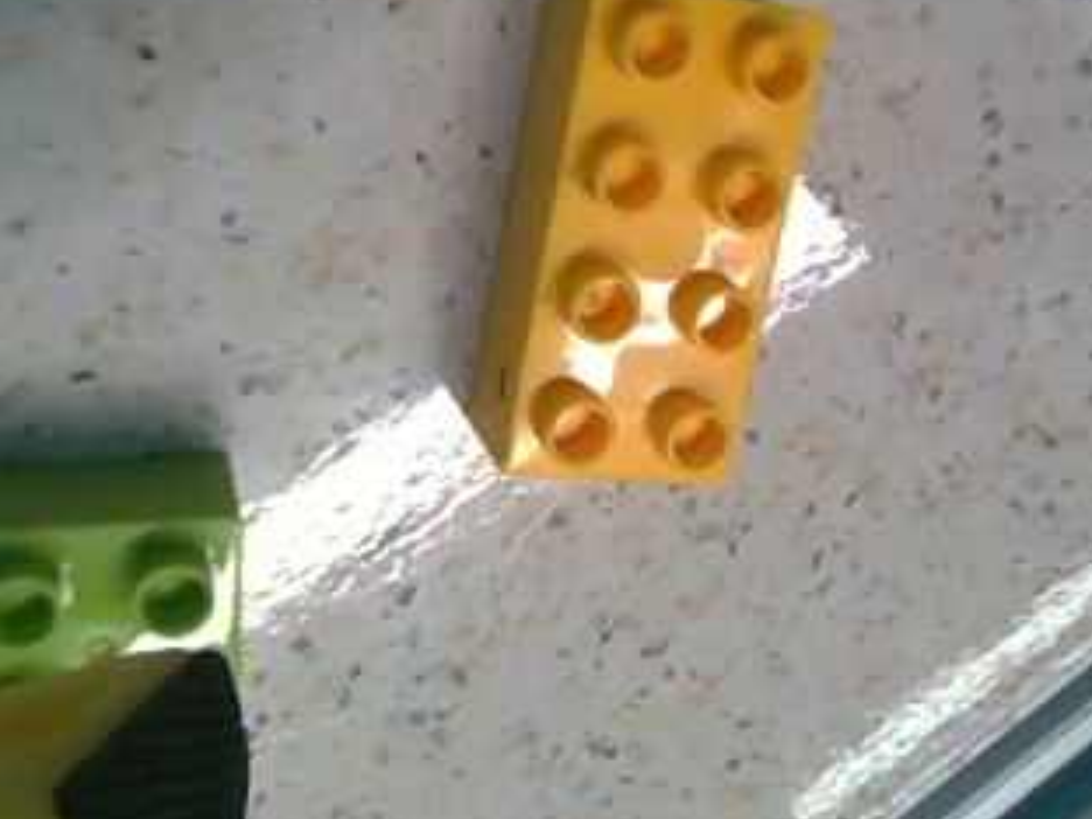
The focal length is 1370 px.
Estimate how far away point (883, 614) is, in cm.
22.0
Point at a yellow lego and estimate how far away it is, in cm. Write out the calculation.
Position in the image: (673, 89)
Opposite edges: (509, 210), (770, 264)
Size in the image = sqrt((770 - 509)**2 + (264 - 210)**2) = 267 px
Real size ~ 3.4 cm
Depth = focal length * real size / size in the image = 1370 * 3.4 / 267 = 17.4 cm
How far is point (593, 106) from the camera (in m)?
0.16
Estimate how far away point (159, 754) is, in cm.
8.0
